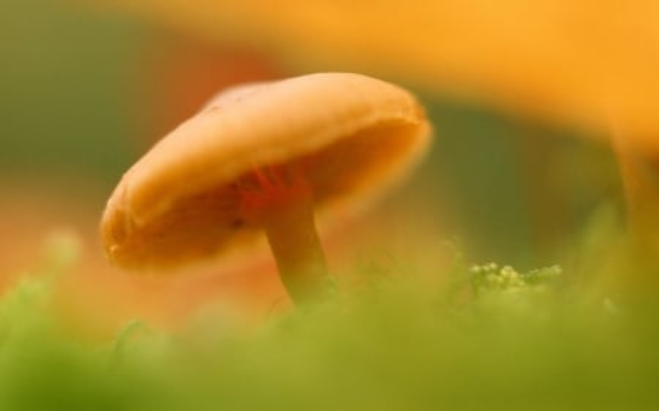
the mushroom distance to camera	144 millimetres
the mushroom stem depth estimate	147 millimetres
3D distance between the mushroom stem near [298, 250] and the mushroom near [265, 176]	8 millimetres
